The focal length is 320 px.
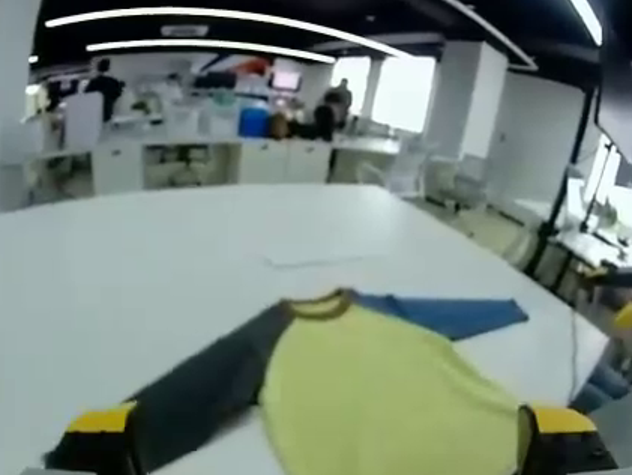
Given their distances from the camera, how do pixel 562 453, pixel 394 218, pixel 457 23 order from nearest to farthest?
pixel 562 453, pixel 394 218, pixel 457 23

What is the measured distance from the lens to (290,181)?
2.715m

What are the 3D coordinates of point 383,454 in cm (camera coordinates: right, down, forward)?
(7.8, 25.3, 30.5)

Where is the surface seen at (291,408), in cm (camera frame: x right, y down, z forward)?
(-3.2, 21.1, 35.6)

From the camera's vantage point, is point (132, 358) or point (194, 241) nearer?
point (132, 358)

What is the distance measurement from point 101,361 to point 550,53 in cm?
559.5

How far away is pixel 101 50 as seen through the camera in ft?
15.342

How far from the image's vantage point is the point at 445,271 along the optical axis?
783 mm

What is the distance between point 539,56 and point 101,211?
5753mm

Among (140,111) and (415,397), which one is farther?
(140,111)

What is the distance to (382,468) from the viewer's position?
0.287 meters

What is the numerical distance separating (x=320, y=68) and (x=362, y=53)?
107.3cm

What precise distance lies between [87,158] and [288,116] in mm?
3301

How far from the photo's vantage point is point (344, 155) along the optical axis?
3593 mm

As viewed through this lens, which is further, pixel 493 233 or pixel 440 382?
pixel 493 233

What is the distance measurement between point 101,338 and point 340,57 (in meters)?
7.840

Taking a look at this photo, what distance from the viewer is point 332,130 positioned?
2923 mm

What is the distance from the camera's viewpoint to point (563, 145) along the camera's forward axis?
142.75 inches

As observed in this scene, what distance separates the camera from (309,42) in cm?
646.0

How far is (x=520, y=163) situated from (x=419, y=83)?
2.459m

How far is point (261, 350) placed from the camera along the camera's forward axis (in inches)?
17.43

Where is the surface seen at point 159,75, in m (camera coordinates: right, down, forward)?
(-3.318, -3.526, 5.595)

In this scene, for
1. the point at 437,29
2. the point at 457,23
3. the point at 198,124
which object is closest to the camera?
the point at 198,124
